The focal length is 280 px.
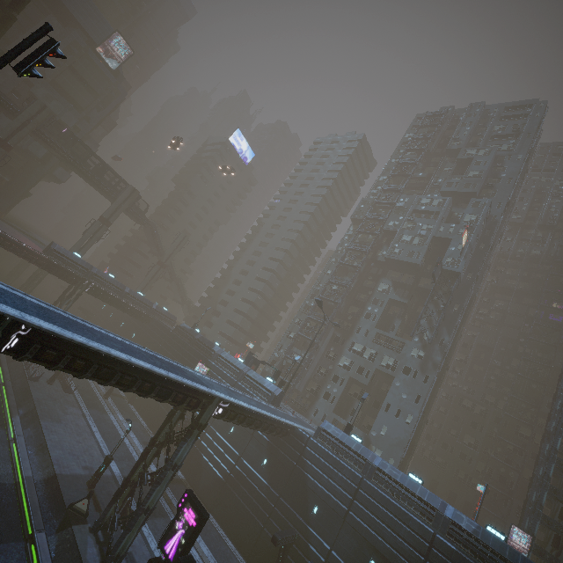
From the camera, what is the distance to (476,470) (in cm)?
5034

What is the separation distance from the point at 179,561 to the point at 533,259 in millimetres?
82560

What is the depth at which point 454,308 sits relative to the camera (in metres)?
42.8

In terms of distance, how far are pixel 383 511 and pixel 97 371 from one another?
24.5 m

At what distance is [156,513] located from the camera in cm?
2472

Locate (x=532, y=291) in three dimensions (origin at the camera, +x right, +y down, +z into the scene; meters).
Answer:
(54.51, 2.20, 61.09)

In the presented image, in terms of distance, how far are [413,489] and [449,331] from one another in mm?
24670

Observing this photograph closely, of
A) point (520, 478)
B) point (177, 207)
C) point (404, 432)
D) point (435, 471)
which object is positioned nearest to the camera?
point (404, 432)

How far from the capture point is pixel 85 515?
2006 centimetres

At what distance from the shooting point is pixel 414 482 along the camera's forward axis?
24047 millimetres

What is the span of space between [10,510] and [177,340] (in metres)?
28.0

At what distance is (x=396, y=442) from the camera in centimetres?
3712

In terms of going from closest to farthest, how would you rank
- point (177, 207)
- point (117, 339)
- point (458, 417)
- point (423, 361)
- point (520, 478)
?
point (117, 339) < point (423, 361) < point (520, 478) < point (458, 417) < point (177, 207)

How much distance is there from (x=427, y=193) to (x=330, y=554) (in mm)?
58309

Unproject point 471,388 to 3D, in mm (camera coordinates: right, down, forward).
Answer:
(38501, 21607, 56906)

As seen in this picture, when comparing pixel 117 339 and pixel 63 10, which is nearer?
pixel 117 339

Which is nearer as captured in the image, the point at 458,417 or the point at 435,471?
the point at 435,471

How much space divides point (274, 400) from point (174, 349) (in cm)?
2024

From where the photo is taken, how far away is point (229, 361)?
39500 mm

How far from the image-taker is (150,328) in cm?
5159

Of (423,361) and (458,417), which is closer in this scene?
(423,361)

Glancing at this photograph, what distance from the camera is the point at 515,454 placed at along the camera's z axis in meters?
49.1

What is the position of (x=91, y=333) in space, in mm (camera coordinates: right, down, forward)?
(-9933, 2743, 14750)
